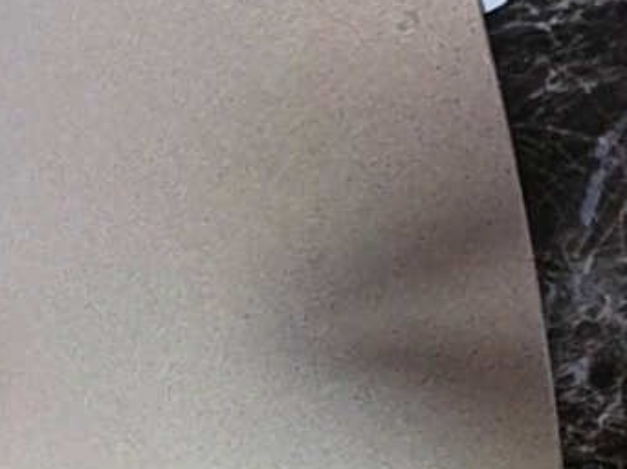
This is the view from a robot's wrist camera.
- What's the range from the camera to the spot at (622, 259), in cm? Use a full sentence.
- Seen from the camera, the spot at (622, 259) lies at a depth of 9.2 cm.
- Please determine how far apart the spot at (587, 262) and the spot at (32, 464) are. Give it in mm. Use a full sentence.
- A straight line from the spot at (587, 262) to the spot at (32, 464) would be 195 mm long.
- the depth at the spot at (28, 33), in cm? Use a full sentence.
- The spot at (28, 33) has a depth from the camera of 18.8 cm.
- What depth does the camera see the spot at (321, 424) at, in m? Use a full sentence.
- From the viewpoint of this photo, the spot at (321, 424) is 0.126 m away.
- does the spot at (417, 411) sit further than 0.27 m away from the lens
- no
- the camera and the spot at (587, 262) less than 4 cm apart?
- no
